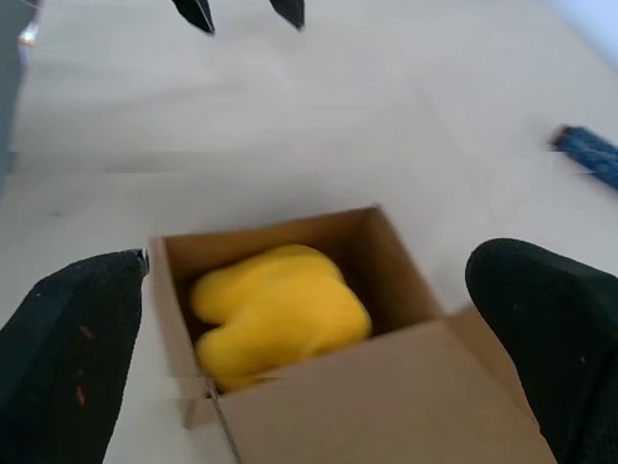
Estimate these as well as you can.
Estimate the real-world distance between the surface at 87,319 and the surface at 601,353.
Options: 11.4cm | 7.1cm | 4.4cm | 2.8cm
7.1cm
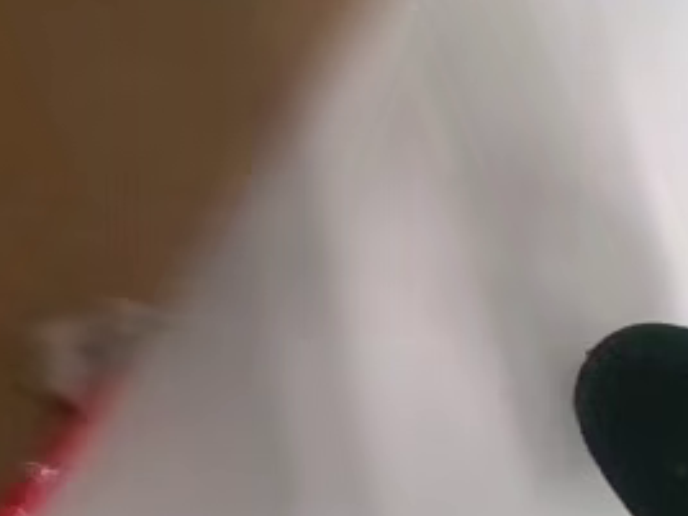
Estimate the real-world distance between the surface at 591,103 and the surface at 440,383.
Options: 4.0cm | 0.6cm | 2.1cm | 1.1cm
4.0cm
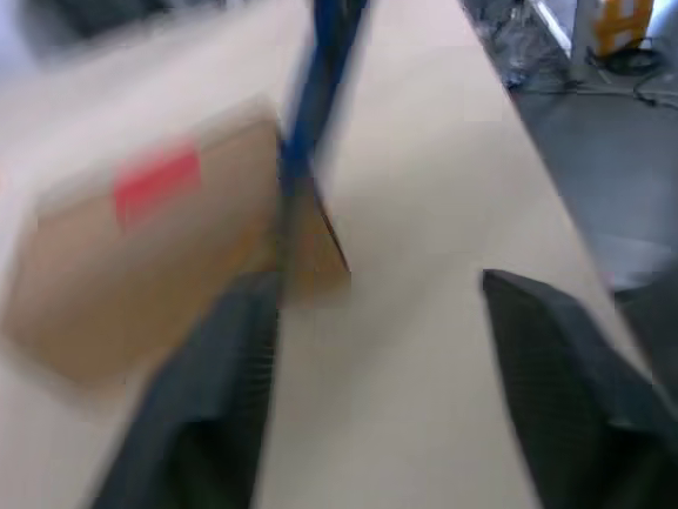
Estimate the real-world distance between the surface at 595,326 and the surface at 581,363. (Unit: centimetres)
0.9cm
